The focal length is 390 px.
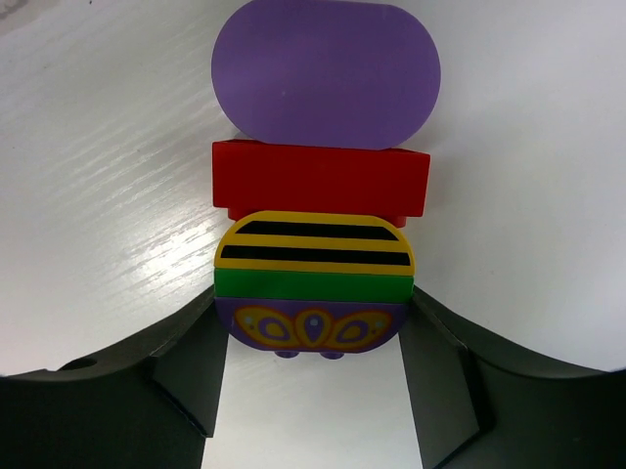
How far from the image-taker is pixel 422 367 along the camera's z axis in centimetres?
11.5

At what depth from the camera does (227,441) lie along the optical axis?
171 millimetres

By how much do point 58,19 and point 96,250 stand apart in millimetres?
79

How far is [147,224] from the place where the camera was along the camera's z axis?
0.471 feet

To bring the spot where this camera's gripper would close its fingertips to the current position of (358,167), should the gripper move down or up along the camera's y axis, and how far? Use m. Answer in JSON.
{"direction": "up", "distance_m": 0.042}

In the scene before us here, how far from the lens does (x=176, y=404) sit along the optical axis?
3.51 inches

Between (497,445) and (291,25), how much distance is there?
0.107 m

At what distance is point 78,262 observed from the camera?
146 mm

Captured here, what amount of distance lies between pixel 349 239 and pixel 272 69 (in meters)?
0.053

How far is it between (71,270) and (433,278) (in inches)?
5.58

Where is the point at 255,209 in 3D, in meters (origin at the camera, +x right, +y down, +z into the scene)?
(-0.019, -0.009, 0.116)

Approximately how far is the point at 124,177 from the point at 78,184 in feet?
0.056

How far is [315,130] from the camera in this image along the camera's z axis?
0.109m

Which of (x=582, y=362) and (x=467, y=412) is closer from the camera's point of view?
(x=467, y=412)

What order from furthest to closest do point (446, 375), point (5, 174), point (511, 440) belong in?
point (5, 174) > point (446, 375) > point (511, 440)

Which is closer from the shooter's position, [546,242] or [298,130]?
[298,130]

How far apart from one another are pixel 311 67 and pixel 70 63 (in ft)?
0.281

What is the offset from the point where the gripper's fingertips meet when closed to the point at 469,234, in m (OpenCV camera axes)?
(0.061, -0.023, 0.001)

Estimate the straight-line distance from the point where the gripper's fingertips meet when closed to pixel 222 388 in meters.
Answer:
0.059

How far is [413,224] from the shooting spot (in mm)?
148

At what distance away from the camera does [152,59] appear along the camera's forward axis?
12.8 cm

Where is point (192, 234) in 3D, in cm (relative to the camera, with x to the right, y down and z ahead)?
(-4.8, -0.2, 14.5)

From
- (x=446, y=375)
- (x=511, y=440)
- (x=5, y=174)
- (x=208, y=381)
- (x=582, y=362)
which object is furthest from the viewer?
(x=582, y=362)

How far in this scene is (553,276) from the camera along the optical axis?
156mm

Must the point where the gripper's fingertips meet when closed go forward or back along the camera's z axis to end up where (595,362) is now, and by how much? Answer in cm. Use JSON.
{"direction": "forward", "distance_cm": 2.0}

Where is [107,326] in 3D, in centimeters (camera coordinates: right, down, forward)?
(-8.6, 3.5, 15.4)

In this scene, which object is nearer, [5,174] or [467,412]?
[467,412]
